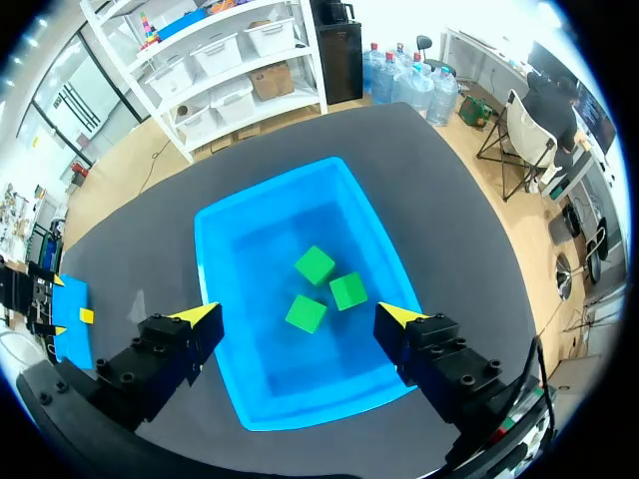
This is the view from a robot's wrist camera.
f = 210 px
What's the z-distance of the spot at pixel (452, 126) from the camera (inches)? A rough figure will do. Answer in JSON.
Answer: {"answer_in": 46}
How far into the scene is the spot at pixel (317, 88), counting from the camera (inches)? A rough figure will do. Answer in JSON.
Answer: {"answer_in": 48}
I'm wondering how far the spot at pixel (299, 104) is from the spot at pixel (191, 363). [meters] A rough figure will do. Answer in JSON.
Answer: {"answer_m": 1.58}
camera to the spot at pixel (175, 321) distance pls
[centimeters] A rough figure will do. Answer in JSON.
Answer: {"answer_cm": 7}
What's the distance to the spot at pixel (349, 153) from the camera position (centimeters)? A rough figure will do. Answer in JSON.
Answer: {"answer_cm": 30}
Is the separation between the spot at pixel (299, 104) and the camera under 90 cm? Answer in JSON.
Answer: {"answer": false}
